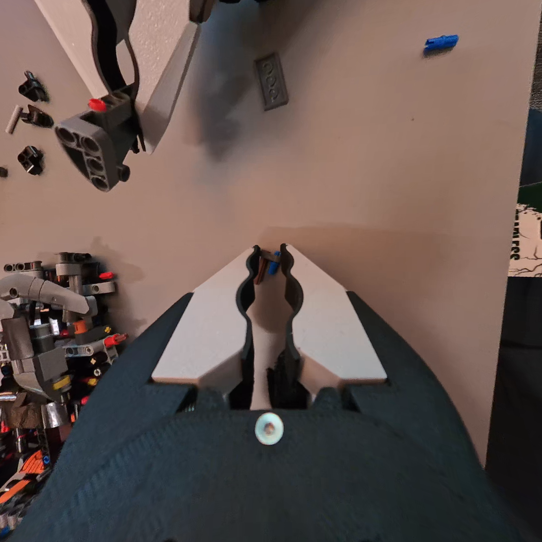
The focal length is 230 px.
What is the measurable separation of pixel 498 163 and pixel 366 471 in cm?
17.2

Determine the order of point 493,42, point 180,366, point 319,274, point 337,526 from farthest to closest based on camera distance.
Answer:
point 493,42 > point 319,274 > point 180,366 > point 337,526

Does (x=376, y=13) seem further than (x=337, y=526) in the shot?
Yes

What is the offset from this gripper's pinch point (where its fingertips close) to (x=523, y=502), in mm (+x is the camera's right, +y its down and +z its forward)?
(180, 181, 10)

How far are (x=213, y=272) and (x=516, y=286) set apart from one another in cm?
19.7

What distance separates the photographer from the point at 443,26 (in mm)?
129

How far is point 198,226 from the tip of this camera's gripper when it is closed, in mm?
56

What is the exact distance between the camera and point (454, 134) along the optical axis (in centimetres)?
13.2

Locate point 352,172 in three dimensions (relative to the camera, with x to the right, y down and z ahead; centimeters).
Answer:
(5.1, -6.2, 14.3)

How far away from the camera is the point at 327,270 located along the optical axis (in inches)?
5.91

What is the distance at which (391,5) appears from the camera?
5.24 inches

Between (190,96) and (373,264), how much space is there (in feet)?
0.555

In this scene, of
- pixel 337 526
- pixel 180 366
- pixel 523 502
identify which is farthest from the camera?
pixel 523 502

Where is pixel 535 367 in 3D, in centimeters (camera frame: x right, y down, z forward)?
(17.7, 6.4, 15.2)

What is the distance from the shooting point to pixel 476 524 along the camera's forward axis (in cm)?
3.8

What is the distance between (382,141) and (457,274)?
0.303 ft

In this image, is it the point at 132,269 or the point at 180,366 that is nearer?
the point at 180,366

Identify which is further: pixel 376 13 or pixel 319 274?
pixel 376 13

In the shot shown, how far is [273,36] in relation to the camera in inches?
5.75

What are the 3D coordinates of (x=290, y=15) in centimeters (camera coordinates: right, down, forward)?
(1.2, -16.1, 14.3)

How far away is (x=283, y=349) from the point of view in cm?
15.9

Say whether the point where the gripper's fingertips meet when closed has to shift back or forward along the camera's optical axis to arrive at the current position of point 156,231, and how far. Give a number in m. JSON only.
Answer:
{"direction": "forward", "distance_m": 0.019}

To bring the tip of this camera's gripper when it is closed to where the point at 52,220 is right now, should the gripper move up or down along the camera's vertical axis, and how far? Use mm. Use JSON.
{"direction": "up", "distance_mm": 26}

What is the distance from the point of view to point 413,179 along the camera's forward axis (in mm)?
137

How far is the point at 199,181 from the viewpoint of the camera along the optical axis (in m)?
0.162

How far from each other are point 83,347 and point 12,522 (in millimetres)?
100

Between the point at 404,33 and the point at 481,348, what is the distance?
0.192m
